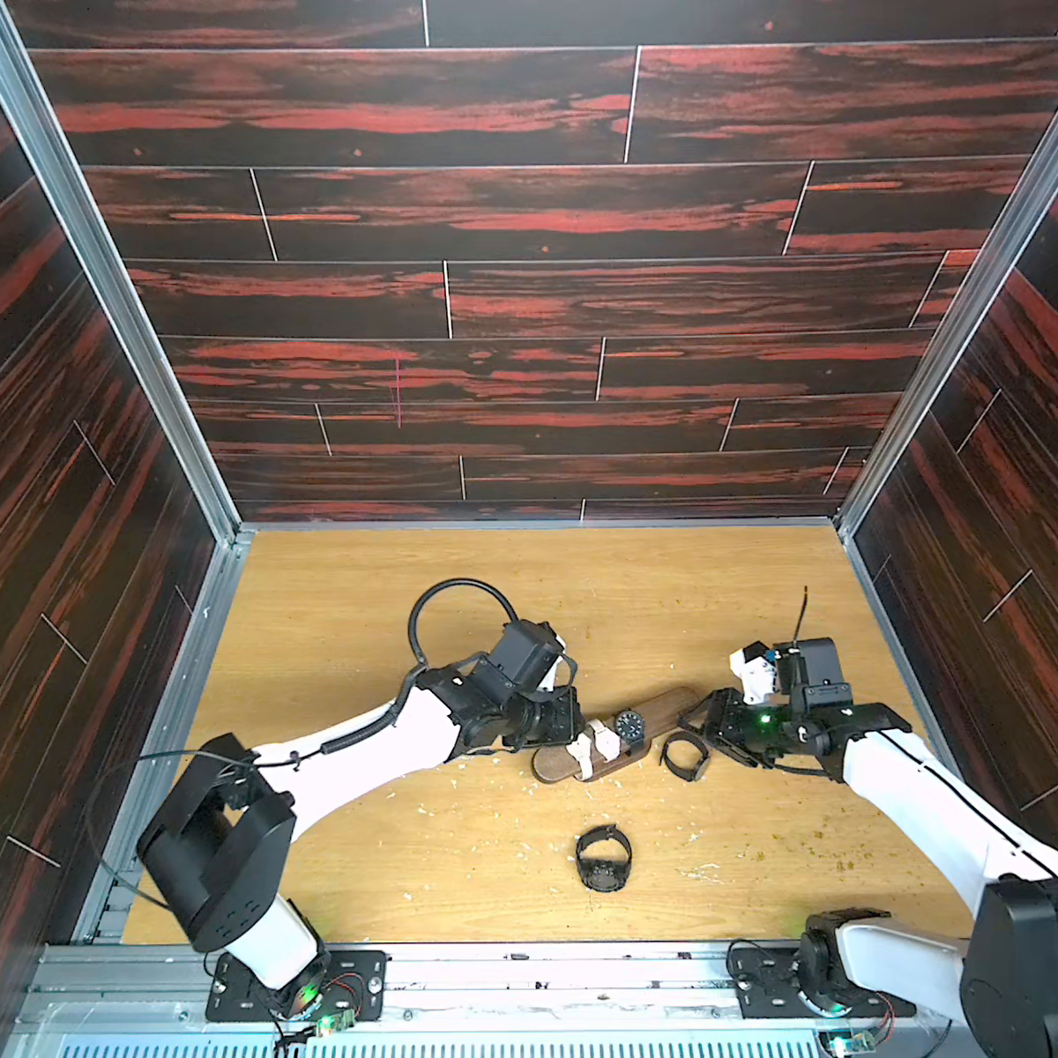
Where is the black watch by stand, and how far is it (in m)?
(665, 757), 0.924 m
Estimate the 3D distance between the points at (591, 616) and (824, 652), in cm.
46.4
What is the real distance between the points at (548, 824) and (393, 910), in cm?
22.5
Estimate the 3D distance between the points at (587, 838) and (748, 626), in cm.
46.7
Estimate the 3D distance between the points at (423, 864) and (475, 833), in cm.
7.8
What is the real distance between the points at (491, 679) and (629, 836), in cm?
35.7
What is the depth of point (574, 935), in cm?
78.8
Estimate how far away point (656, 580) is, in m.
1.143
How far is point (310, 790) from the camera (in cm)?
47.0
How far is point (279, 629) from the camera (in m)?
1.082
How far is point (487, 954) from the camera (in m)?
0.787
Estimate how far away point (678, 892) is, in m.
0.822
